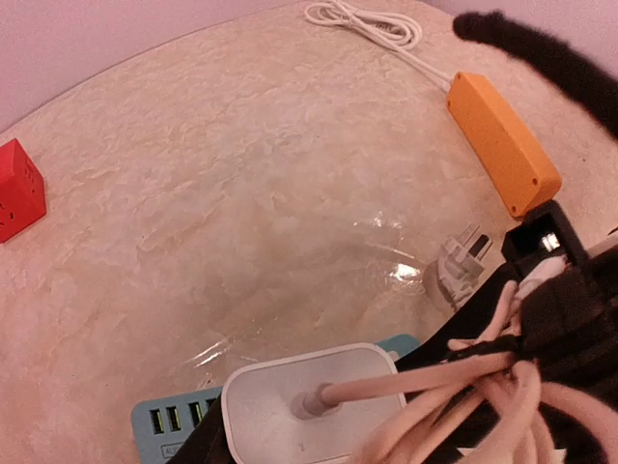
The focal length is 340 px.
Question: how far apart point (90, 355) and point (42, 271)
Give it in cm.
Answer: Close to 9.0 cm.

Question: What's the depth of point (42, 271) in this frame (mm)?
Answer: Around 215 mm.

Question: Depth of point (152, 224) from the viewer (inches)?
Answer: Estimated at 9.5 in.

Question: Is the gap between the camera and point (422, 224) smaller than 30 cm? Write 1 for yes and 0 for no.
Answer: 1

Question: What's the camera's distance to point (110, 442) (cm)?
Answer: Depth: 15.6 cm.

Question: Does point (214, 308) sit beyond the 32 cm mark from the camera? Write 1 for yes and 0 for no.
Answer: 0

